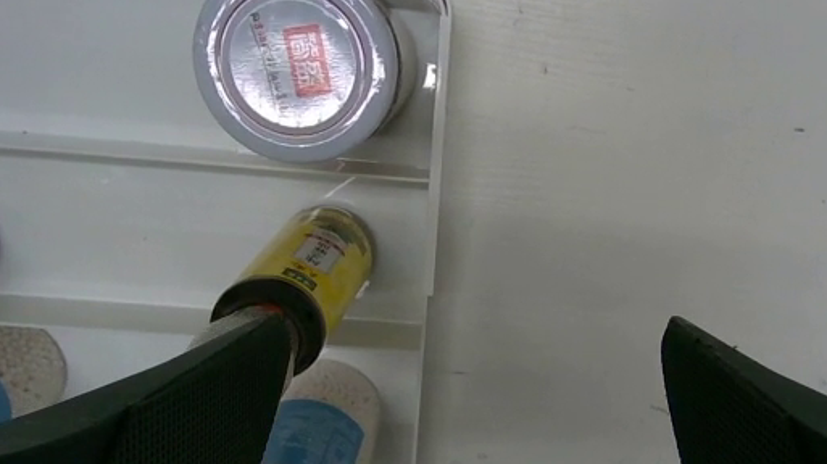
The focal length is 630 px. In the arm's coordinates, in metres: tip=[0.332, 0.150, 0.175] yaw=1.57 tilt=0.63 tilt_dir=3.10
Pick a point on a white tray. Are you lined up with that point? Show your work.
White tray: pixel (129, 210)
Going straight down, the gripper lands at: (479, 209)
Gap right in the image ≈ -0.166 m
Gap up in the image ≈ 0.001 m
Image right, in the arm's axes = (cos(yaw), sin(yaw)) = (cos(1.57), sin(1.57)) = (0.001, 1.000)
Image up, in the arm's axes = (-sin(yaw), cos(yaw)) = (-1.000, 0.001)
Move = gap right × image right + gap up × image up = -0.166 × (0.001, 1.000) + 0.001 × (-1.000, 0.001) = (-0.001, -0.166) m
Goal = tip + move = (0.332, 0.150) + (-0.001, -0.166) = (0.331, -0.016) m
Length of the move = √((-0.001)² + (-0.166)²) = 0.166 m
Lined up (within 0.02 m)? 0.166 ≥ 0.02, so no
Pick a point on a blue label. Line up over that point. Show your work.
Blue label: pixel (315, 440)
Going straight down, the gripper lands at: (479, 209)
Gap right in the image ≈ -0.068 m
Gap up in the image ≈ -0.083 m
Image right, in the arm's axes = (cos(yaw), sin(yaw)) = (cos(1.57), sin(1.57)) = (0.001, 1.000)
Image up, in the arm's axes = (-sin(yaw), cos(yaw)) = (-1.000, 0.001)
Move = gap right × image right + gap up × image up = -0.068 × (0.001, 1.000) + (-0.083) × (-1.000, 0.001) = (0.083, -0.068) m
Goal = tip + move = (0.332, 0.150) + (0.083, -0.068) = (0.415, 0.082) m
Length of the move = √(0.083² + (-0.068)²) = 0.107 m
Already lined up (within 0.02 m)? 0.107 ≥ 0.02, so no
